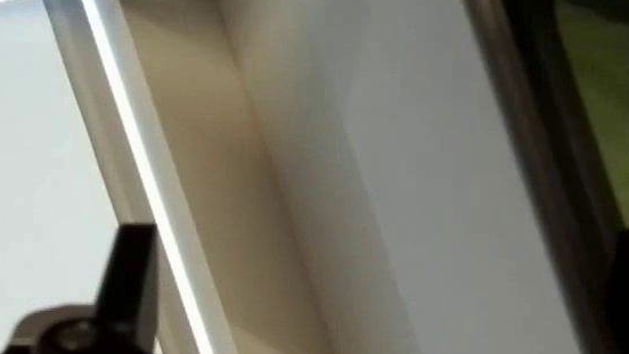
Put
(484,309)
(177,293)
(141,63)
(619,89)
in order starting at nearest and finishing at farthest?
(619,89), (484,309), (141,63), (177,293)

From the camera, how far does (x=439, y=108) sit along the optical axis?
0.657 m

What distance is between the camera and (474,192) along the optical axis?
2.142 ft

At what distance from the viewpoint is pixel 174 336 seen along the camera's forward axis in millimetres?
900

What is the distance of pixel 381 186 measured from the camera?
740 millimetres

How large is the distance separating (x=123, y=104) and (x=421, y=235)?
35.0cm

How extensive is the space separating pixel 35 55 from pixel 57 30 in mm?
37

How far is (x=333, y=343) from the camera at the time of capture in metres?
0.879

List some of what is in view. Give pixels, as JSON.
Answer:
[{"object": "lid", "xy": [517, 104]}]

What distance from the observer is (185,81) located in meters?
0.835

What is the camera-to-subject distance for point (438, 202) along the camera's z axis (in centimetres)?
68.8

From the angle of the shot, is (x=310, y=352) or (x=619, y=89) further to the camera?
(x=310, y=352)

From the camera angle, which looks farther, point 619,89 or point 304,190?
point 304,190

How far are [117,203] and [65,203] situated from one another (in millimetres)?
56

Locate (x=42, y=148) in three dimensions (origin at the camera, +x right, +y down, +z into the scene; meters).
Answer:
(-0.283, -0.030, 0.845)

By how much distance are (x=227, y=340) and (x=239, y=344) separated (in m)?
0.016

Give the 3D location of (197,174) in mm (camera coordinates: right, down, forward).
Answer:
(-118, -2, 831)

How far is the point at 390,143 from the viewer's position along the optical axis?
71.2 centimetres
